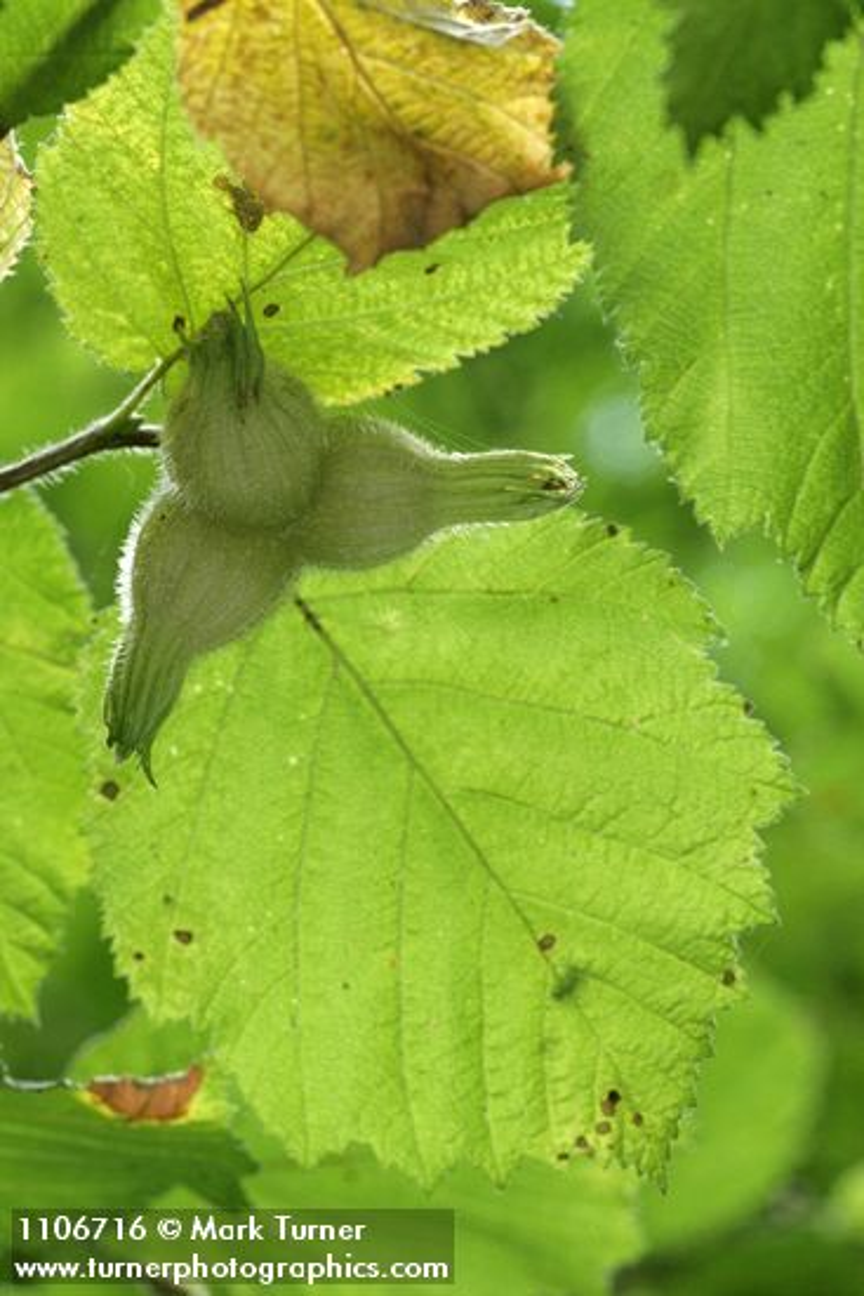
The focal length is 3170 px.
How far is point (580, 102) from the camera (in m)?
0.333
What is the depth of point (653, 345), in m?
0.351
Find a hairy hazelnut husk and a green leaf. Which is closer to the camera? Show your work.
Hairy hazelnut husk: at (281, 514), depth ≈ 36.3 cm
Green leaf: at (455, 854), depth ≈ 41.8 cm
Compare the depths: 36.3 < 41.8
Closer to the camera: hairy hazelnut husk
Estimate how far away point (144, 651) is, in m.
0.365
